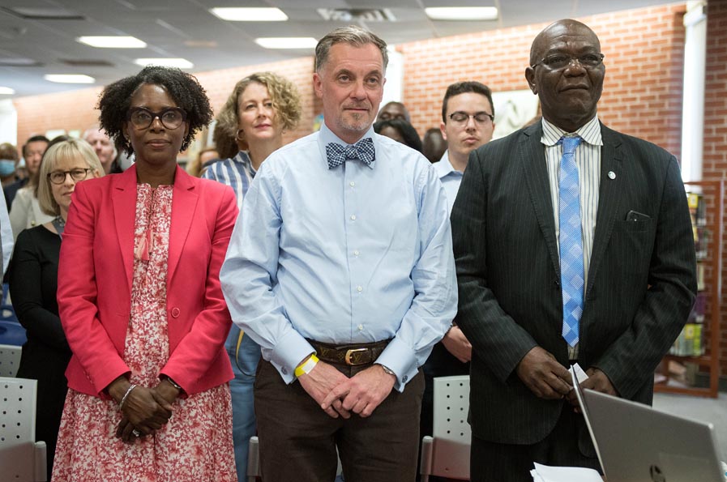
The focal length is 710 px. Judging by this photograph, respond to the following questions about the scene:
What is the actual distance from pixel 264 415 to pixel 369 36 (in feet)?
3.57

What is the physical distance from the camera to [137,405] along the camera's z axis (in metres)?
2.05

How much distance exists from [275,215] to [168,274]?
44 centimetres

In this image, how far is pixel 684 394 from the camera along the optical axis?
631 cm

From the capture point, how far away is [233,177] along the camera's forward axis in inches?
119

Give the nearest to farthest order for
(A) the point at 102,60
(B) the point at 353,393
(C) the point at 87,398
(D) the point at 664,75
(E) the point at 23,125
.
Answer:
(B) the point at 353,393
(C) the point at 87,398
(D) the point at 664,75
(A) the point at 102,60
(E) the point at 23,125

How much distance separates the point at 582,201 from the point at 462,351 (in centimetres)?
105

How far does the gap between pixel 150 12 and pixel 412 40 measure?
310cm

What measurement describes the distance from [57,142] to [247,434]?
1.81 meters

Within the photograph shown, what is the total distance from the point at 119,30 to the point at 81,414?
25.6ft

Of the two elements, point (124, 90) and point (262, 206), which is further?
point (124, 90)

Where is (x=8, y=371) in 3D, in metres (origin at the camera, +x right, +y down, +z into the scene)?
(-1.58, 0.58, 3.16)

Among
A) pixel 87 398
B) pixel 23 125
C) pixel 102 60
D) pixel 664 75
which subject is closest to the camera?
pixel 87 398

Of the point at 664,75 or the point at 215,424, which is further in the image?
the point at 664,75

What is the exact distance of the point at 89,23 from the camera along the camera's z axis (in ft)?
28.2

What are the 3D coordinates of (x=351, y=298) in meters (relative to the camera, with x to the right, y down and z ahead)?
(-0.03, 0.15, 1.88)

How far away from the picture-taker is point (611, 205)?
1928 mm

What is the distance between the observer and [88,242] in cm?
221

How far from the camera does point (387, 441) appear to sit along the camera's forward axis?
188 centimetres

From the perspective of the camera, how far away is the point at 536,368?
73.6 inches

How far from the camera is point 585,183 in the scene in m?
1.99

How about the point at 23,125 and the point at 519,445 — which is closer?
the point at 519,445

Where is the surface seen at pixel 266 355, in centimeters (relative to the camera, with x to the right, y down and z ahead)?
(-26, 30, 190)
